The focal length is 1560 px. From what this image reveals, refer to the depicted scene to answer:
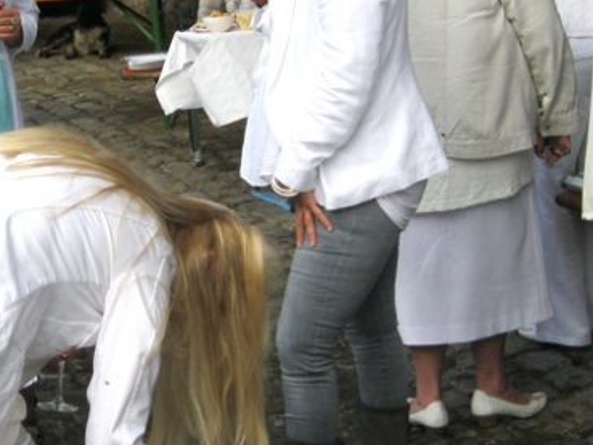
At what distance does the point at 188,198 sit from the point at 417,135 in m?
0.85

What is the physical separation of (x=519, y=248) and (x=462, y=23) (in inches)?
30.5

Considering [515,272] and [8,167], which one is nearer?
[8,167]

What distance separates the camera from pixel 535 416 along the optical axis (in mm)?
4927

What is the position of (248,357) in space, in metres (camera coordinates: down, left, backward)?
(0.25, 0.09, -2.89)

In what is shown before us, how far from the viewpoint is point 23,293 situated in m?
2.55

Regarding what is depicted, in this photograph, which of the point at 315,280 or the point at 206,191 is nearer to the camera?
the point at 315,280

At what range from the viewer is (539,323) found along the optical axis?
530cm

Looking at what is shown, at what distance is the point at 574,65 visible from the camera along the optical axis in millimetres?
5220

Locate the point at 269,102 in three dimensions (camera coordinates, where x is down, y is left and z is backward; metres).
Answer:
(-0.28, 0.06, -3.70)

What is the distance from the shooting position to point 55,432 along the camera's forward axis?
16.0 ft

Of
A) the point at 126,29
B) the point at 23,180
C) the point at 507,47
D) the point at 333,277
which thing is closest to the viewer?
the point at 23,180

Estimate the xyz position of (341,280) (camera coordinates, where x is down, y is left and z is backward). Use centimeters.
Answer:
(13, -10, -361)

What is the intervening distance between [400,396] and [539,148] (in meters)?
1.16

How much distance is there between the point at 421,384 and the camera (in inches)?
192

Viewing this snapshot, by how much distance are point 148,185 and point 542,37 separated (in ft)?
6.79

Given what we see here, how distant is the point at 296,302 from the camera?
365cm

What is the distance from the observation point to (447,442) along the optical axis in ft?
15.6

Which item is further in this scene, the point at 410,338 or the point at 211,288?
the point at 410,338

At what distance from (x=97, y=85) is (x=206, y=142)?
2.94 m

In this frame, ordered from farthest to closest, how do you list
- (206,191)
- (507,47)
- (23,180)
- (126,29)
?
(126,29) → (206,191) → (507,47) → (23,180)

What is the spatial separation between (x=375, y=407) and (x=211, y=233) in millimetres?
1334

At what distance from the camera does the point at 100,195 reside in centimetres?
269
